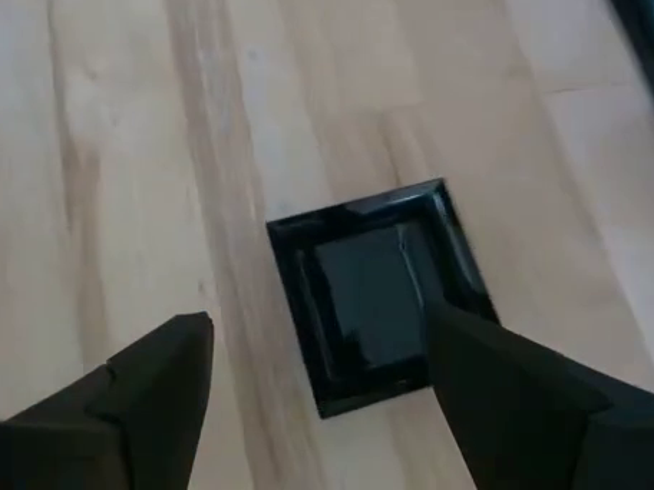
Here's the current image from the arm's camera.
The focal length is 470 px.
Looking down the gripper's axis, the fingertips are behind the square plate at pixel (373, 252) by 1.8 inches.
To be in line with the square plate at pixel (373, 252), the fingertips should slide 0.9 inches right.
